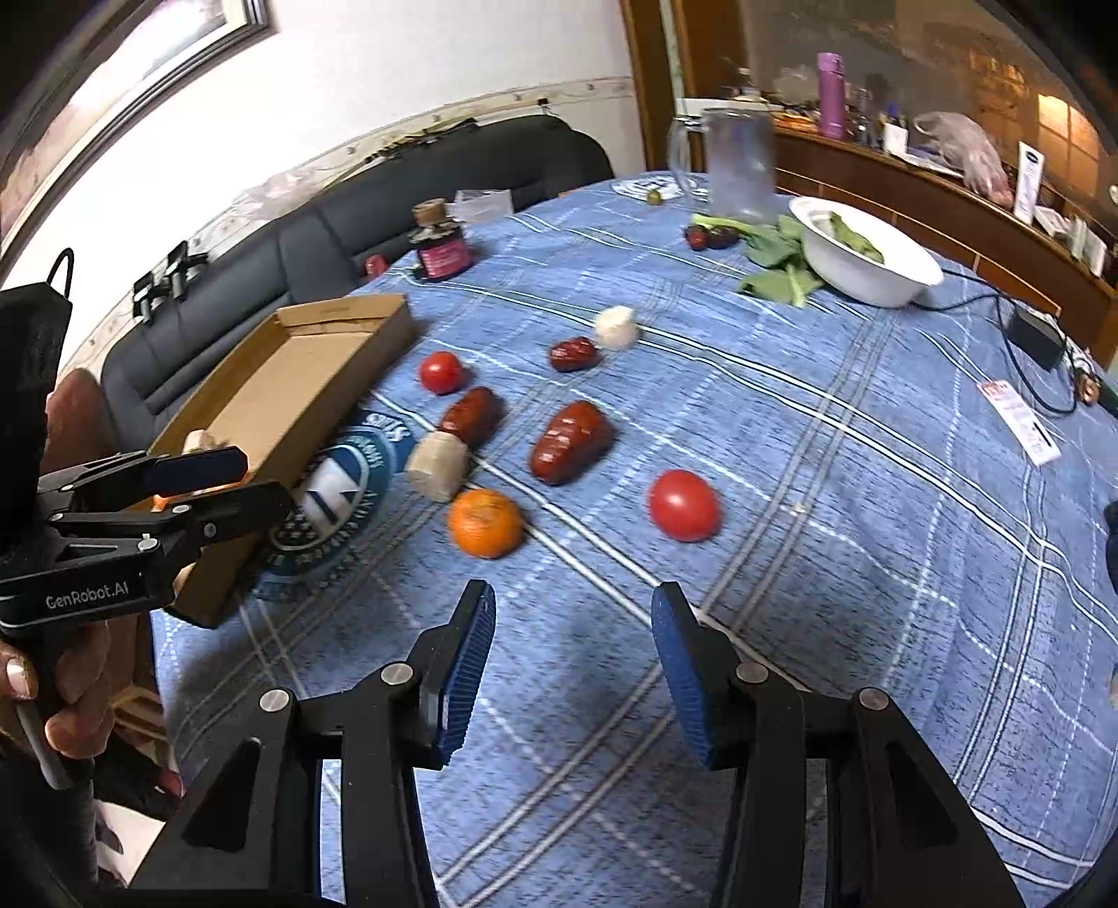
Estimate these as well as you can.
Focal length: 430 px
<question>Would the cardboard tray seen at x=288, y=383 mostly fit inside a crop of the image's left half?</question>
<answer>Yes.</answer>
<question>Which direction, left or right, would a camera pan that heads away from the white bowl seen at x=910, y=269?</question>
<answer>Left.</answer>
